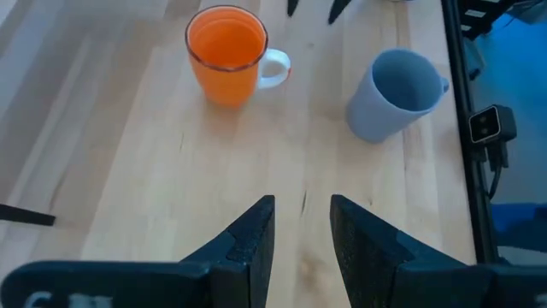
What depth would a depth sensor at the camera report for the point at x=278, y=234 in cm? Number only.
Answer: 33.4
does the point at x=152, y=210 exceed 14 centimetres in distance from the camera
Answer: Yes
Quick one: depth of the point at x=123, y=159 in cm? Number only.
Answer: 33.9
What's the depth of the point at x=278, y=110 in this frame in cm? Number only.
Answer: 39.3
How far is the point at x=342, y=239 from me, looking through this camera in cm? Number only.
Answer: 9.1
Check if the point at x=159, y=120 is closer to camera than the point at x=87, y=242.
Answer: No
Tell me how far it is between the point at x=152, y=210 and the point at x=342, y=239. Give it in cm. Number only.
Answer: 28.8
